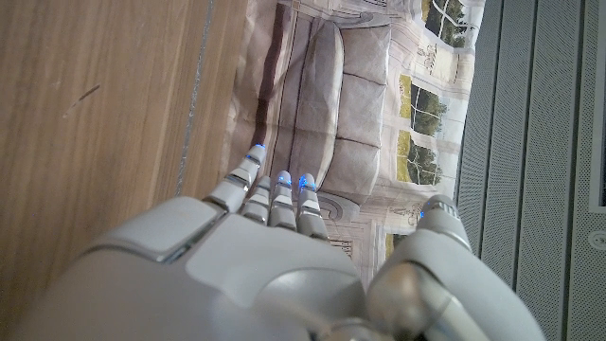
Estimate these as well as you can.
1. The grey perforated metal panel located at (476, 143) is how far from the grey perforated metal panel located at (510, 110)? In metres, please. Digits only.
0.235
